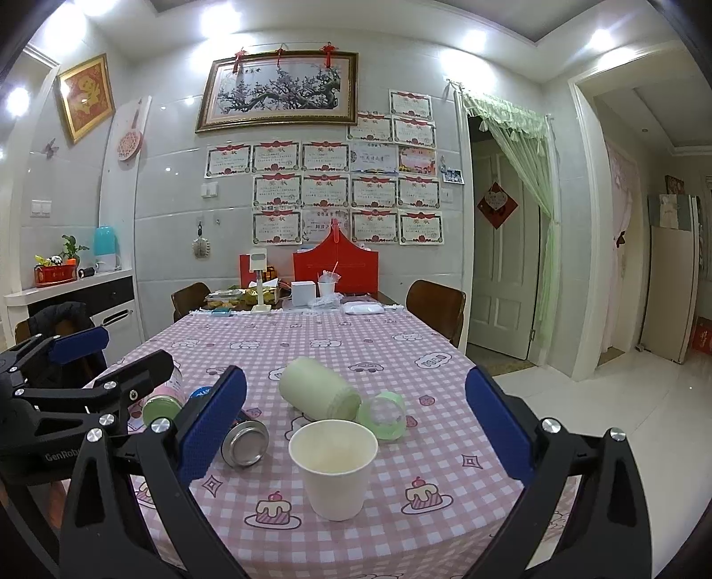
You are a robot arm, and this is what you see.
the white paper cup @ (334, 467) range from camera ... 22.8 cm
closer to camera (the pink checked table @ (356, 343) vs pixel (548, 174)) ... the pink checked table @ (356, 343)
the pale green cylinder @ (318, 394) camera distance ... 33.6 cm
estimated depth of pixel (403, 370) ... 52.4 cm
closer one (pixel (502, 147), pixel (168, 145)) ... pixel (168, 145)
3D dist the pale green cylinder @ (318, 394) to the white paper cup @ (334, 467) ... 11.8 cm
camera depth of pixel (352, 201) ... 146.7 cm
